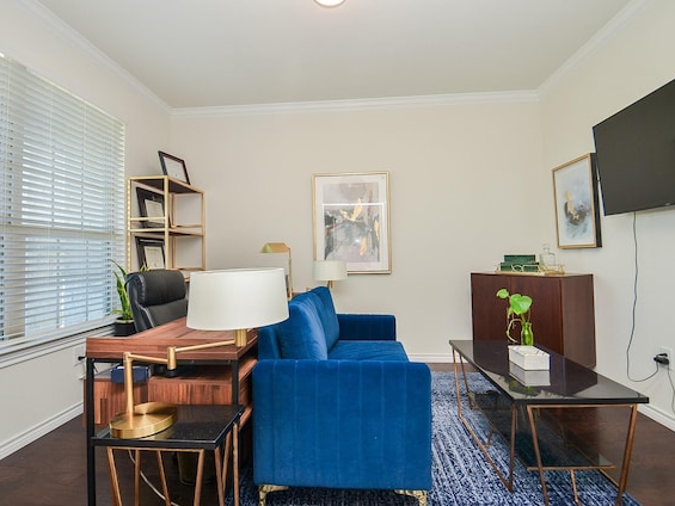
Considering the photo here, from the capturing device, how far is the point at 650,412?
2160 mm

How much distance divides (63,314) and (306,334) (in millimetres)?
1900

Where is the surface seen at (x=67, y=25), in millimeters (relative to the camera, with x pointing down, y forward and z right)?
(-1563, 2311, -1853)

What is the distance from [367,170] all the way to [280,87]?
3.76 ft

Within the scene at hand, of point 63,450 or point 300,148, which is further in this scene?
point 300,148

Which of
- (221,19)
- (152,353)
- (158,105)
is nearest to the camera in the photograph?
(152,353)

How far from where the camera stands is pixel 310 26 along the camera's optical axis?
7.69ft

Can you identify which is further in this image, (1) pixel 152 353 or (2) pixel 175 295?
(2) pixel 175 295

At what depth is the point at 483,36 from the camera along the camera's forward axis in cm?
246

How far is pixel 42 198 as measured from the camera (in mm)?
2181

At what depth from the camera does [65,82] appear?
2343 mm

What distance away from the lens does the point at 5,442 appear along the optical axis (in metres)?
1.90

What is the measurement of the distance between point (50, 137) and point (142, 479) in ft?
7.18

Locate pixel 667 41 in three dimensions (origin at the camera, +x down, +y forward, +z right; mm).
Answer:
(-1259, 1978, 1958)

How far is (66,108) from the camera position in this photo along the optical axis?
93.3 inches

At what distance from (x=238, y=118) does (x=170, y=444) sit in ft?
10.8

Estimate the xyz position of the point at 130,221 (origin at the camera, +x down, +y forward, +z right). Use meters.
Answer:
(-0.28, 2.93, -1.80)

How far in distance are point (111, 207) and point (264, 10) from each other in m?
1.93

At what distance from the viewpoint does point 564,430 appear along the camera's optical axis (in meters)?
1.97

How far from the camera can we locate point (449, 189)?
3.41 metres

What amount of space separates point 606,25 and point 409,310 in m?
2.71

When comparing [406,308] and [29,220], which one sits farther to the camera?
[406,308]

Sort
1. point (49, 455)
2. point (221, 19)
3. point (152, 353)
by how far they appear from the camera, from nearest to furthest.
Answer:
point (152, 353) < point (49, 455) < point (221, 19)
